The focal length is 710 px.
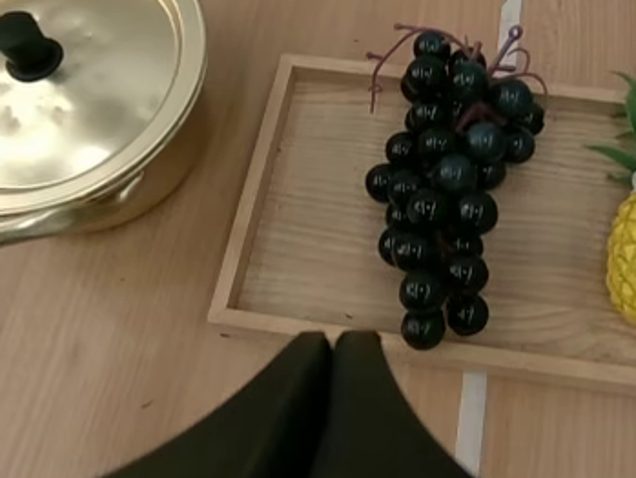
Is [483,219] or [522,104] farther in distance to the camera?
[522,104]

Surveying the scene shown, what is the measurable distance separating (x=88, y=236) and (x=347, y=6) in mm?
208

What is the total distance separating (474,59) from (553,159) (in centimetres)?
7.3

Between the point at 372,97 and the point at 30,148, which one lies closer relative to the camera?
the point at 30,148

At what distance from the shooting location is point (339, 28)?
439mm

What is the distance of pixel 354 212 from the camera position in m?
0.38

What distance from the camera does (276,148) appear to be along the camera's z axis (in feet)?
1.31

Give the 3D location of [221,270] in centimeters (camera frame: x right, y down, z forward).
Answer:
(-4.7, 1.5, 36.7)

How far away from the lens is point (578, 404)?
337 mm

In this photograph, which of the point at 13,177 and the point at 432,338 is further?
the point at 13,177

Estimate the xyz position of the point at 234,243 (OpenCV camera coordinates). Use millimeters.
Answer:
(-42, 2, 371)

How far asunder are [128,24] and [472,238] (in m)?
0.21

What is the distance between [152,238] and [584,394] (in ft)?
0.80

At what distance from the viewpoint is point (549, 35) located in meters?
0.41

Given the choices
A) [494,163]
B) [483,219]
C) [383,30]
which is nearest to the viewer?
[483,219]

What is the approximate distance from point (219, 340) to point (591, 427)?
0.19 meters

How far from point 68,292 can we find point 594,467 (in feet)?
0.93

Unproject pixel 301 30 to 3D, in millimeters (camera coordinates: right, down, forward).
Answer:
(-10, -132, 443)

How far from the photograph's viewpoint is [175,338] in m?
0.38

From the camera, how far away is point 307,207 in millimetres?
389

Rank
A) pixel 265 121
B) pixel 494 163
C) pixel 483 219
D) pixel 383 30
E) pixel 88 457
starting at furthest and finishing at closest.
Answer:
1. pixel 383 30
2. pixel 265 121
3. pixel 88 457
4. pixel 494 163
5. pixel 483 219

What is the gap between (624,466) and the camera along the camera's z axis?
32.4 cm

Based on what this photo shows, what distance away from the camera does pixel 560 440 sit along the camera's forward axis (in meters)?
0.33
